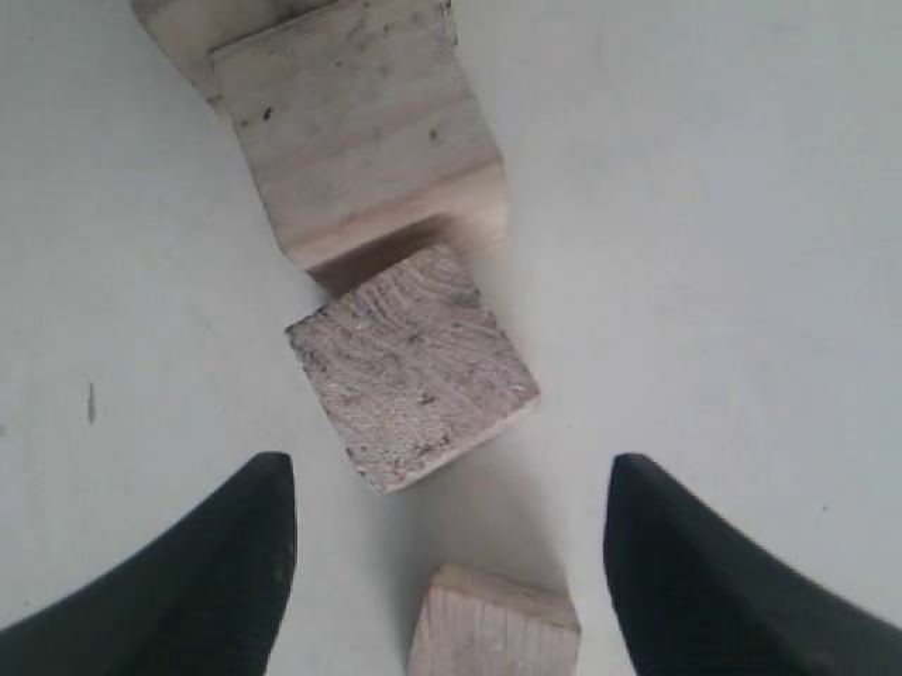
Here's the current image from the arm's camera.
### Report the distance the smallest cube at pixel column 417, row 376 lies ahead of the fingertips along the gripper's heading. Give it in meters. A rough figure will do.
0.06

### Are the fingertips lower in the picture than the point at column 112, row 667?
no

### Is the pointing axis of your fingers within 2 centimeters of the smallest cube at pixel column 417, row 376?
yes

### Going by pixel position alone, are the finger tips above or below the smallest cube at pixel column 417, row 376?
below

